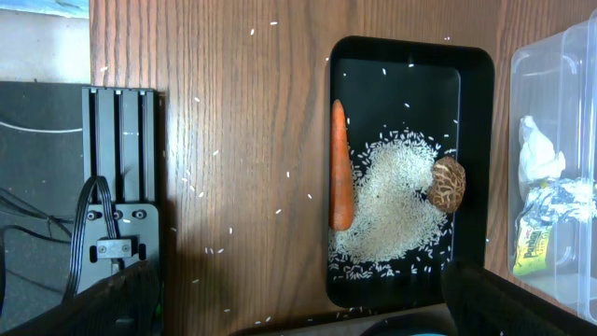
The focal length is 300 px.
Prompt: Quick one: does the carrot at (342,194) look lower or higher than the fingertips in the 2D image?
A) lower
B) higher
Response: B)

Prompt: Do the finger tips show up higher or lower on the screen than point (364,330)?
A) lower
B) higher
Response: B)

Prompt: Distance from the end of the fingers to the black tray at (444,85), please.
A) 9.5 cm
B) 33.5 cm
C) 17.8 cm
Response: B)

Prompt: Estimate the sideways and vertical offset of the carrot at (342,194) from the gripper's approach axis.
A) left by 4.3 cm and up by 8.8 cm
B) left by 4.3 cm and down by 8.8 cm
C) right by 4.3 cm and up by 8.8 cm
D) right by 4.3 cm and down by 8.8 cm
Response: D)

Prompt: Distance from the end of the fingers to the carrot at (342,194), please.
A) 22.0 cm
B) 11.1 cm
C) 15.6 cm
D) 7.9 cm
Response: A)

